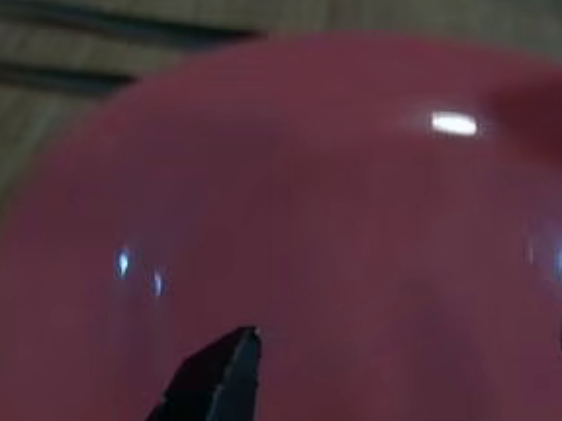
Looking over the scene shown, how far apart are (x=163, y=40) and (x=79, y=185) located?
0.358ft

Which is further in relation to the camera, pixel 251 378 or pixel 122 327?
pixel 122 327

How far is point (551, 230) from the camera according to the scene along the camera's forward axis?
21.6 centimetres

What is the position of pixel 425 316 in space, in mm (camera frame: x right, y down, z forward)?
(35, 25, 189)

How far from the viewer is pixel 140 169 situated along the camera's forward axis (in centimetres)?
20.8

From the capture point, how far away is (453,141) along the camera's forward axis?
0.782 feet

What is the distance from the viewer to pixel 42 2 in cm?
30.2

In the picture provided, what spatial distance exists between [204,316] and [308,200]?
0.049m

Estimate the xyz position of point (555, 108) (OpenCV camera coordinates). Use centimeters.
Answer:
(8.5, -3.2, 24.3)

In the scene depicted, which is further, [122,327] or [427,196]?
[427,196]

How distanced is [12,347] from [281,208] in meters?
0.078

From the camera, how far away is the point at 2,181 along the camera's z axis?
226 mm

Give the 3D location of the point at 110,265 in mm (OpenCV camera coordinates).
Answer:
(-39, 12, 185)

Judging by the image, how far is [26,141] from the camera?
240mm

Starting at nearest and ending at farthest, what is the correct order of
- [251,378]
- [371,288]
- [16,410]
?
1. [251,378]
2. [16,410]
3. [371,288]

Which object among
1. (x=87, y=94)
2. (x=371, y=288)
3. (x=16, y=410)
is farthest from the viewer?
(x=87, y=94)

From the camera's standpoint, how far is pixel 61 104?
10.05 inches

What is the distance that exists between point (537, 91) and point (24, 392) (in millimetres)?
175

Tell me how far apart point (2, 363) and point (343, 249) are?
0.086 m

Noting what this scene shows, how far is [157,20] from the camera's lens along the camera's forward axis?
0.301 m

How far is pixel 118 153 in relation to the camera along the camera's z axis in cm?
21.0

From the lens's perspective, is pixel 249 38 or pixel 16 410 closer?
pixel 16 410

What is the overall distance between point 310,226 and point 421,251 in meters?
0.030
